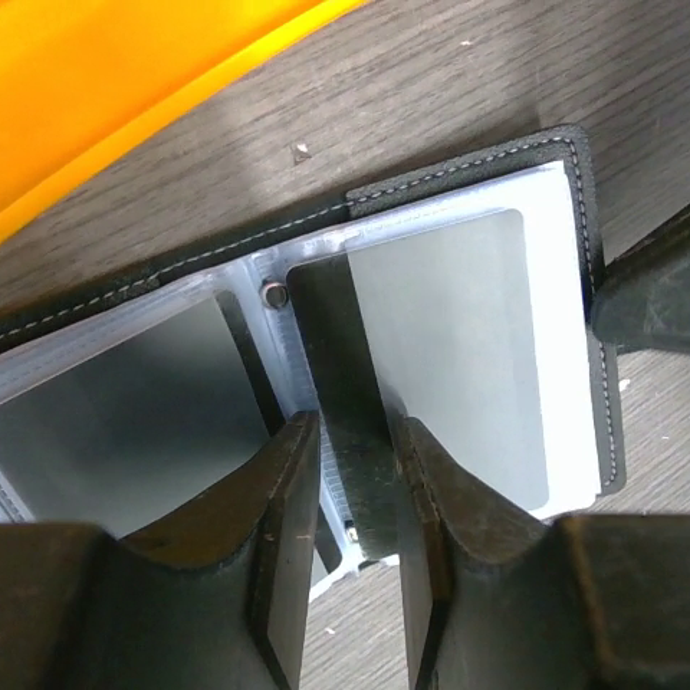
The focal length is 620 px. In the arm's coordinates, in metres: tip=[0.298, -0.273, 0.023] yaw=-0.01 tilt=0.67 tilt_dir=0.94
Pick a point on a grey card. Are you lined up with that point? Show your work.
Grey card: at (444, 360)
Where the gripper would land if lowered vertically: (349, 421)
Gap right in the picture ≈ 0.022 m
Gap up in the picture ≈ 0.014 m
Picture right, in the arm's axes = (cos(yaw), sin(yaw)) = (cos(-0.01), sin(-0.01)) = (1.000, -0.010)
Picture up, in the arm's axes = (-sin(yaw), cos(yaw)) = (0.010, 1.000)
Move = gap right × picture right + gap up × picture up = 0.022 × (1.000, -0.010) + 0.014 × (0.010, 1.000) = (0.022, 0.014) m
New position = tip + move = (0.298, -0.273) + (0.022, 0.014) = (0.320, -0.259) m
Distance to move = √(0.022² + 0.014²) = 0.026 m
Lined up (within 0.02 m)? 0.026 ≥ 0.02, so no
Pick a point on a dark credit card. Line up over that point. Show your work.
Dark credit card: at (329, 360)
Where the gripper would land if lowered vertically: (349, 421)
Gap right in the picture ≈ -0.005 m
Gap up in the picture ≈ 0.016 m
Picture right, in the arm's axes = (cos(yaw), sin(yaw)) = (cos(-0.01), sin(-0.01)) = (1.000, -0.010)
Picture up, in the arm's axes = (-sin(yaw), cos(yaw)) = (0.010, 1.000)
Move = gap right × picture right + gap up × picture up = -0.005 × (1.000, -0.010) + 0.016 × (0.010, 1.000) = (-0.005, 0.016) m
New position = tip + move = (0.298, -0.273) + (-0.005, 0.016) = (0.293, -0.257) m
Distance to move = √((-0.005)² + 0.016²) = 0.017 m
Lined up before the move (within 0.02 m)? 0.017 < 0.02, so yes
